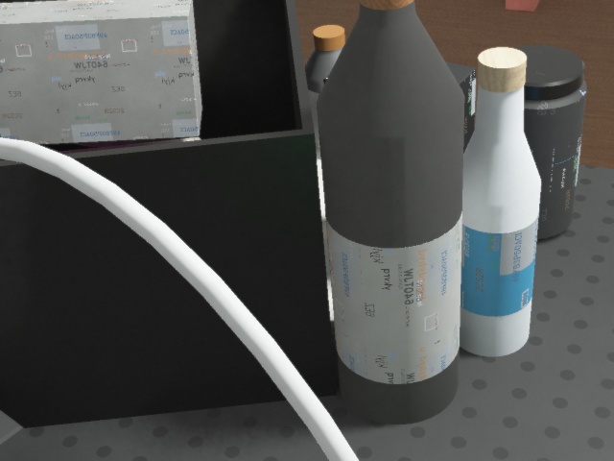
The surface at x=220, y=84 lies at roughly 37.9 in from the camera.
The bottle at x=498, y=212 lies at roughly 24.5 in from the camera.
The surface at x=105, y=349 lies at roughly 25.2 in from the camera.
The surface at x=286, y=103 lies at roughly 38.6 in from the camera.
The surface at x=127, y=302 lies at roughly 24.3 in from the camera.
The surface at x=32, y=332 lies at roughly 24.7 in from the camera.
Along the camera's viewing axis, the surface at x=271, y=191 is 22.6 in out.
